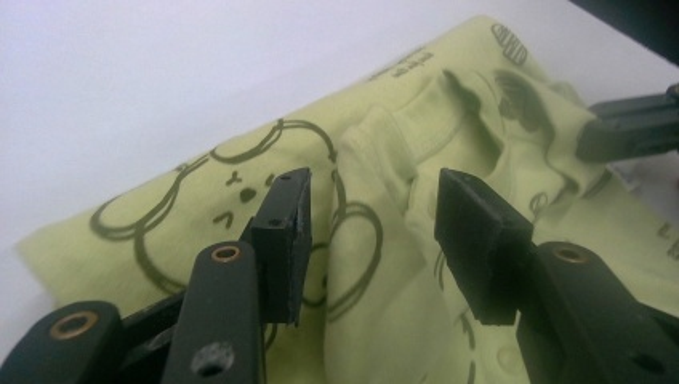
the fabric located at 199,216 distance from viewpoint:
0.105 metres.
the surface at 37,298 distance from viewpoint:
0.115 metres.
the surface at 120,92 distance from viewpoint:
0.166 metres.
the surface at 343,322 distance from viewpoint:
0.097 metres.
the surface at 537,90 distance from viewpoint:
0.176 metres.
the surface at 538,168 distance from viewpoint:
0.176 metres.
